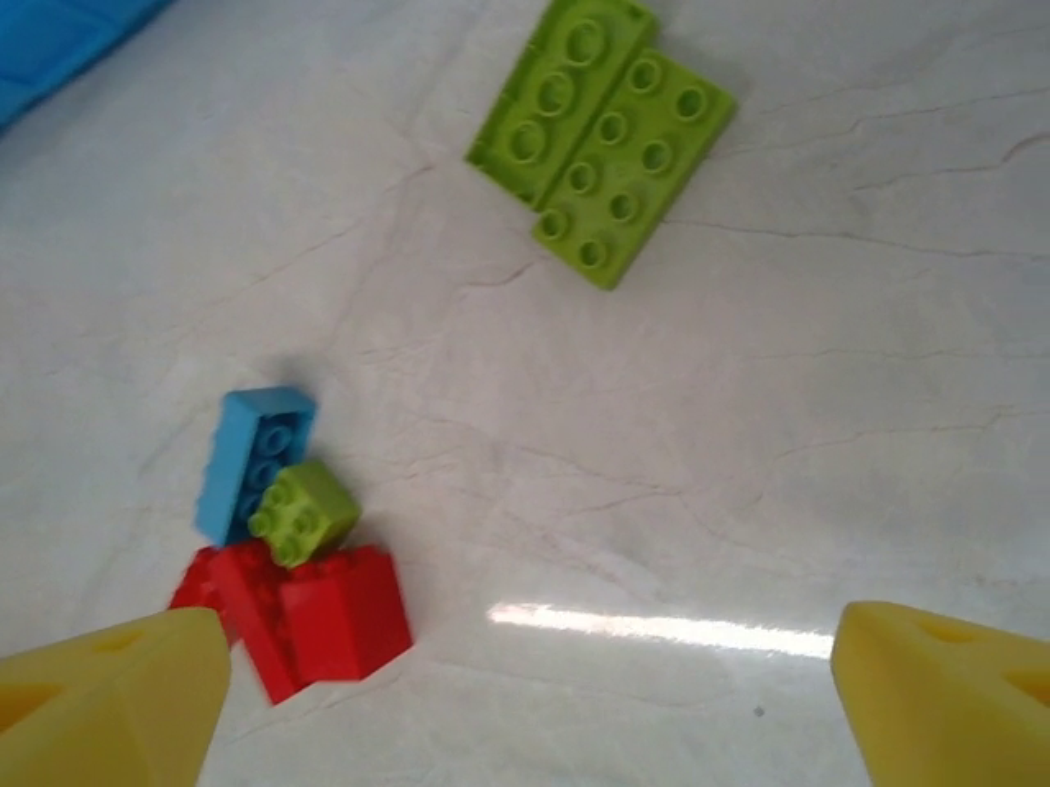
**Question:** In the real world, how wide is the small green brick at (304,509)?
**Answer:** 3.8 centimeters

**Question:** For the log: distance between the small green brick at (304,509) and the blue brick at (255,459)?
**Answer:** 3.0 centimeters

